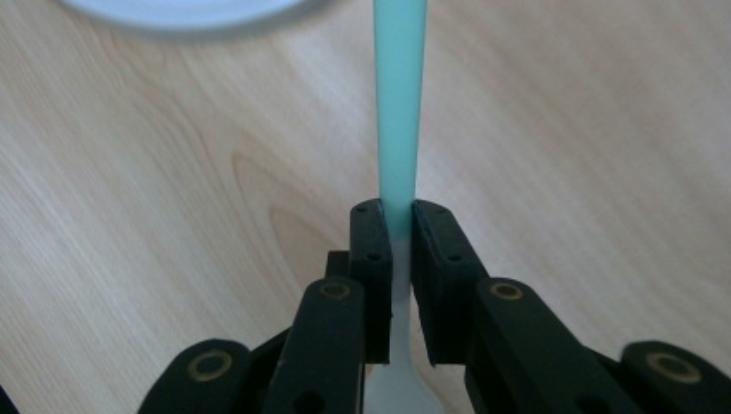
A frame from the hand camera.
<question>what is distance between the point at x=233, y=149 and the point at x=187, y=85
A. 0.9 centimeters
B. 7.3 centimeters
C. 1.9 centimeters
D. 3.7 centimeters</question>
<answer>D.</answer>
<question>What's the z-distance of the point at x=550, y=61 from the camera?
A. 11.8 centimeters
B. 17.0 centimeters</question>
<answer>B.</answer>
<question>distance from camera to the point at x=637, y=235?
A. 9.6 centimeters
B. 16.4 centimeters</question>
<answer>B.</answer>
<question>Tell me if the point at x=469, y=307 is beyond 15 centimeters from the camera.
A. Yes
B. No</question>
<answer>B.</answer>
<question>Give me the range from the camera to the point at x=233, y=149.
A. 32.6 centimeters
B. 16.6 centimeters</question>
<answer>B.</answer>
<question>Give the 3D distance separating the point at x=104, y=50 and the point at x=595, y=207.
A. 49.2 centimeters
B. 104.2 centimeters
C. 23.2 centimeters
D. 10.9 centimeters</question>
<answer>C.</answer>
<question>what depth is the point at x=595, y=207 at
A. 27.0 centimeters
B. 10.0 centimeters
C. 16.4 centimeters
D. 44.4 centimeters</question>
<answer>C.</answer>
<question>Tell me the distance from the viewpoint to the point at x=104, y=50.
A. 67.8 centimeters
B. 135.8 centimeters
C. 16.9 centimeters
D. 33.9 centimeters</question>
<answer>C.</answer>
